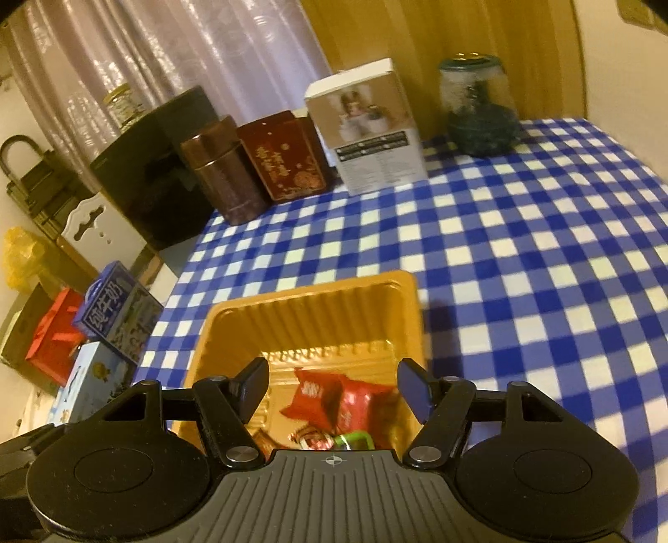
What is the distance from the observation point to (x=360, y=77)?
347 mm

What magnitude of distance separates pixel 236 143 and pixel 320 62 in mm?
909

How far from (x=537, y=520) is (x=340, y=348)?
0.918 feet

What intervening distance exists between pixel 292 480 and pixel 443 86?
20.23 inches

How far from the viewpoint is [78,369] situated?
24.17 inches

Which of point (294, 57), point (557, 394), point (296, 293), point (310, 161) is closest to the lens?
point (557, 394)

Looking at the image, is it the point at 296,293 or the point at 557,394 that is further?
the point at 296,293

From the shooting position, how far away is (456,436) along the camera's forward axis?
6.2cm

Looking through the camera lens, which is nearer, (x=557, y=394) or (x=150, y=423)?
(x=150, y=423)

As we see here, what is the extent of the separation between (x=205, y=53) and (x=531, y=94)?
4.332ft

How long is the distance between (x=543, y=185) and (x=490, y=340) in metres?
0.262

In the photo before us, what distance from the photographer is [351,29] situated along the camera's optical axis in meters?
0.382

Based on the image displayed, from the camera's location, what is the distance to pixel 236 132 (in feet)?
1.550

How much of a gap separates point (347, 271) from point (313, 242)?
9.3 cm

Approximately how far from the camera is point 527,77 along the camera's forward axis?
393 millimetres

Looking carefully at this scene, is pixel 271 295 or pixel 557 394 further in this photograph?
pixel 271 295

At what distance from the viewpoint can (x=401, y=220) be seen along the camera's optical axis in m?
0.404

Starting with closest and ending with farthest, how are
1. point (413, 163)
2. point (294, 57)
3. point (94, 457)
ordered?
point (94, 457)
point (413, 163)
point (294, 57)

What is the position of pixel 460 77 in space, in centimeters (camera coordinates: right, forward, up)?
(18.2, 34.6, 30.7)

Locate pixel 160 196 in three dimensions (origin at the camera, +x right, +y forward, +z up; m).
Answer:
(-0.470, 0.729, 0.258)

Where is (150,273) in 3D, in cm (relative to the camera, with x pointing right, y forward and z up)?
(-91.8, 137.3, 8.6)

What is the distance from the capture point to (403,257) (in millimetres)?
359

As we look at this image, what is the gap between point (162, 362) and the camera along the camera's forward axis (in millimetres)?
387
